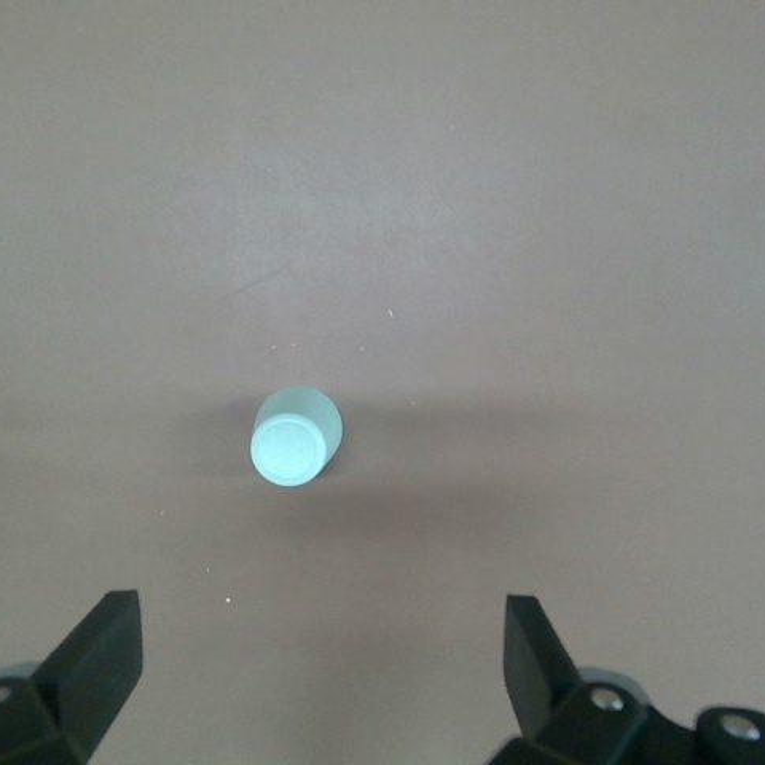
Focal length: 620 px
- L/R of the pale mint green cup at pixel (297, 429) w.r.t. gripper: left
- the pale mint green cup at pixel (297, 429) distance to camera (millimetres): 455
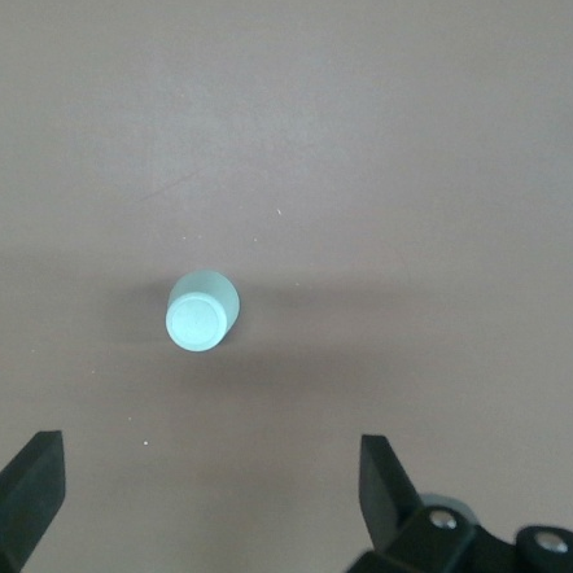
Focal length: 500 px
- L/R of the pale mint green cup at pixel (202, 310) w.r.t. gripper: left
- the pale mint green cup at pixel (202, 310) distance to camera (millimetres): 460
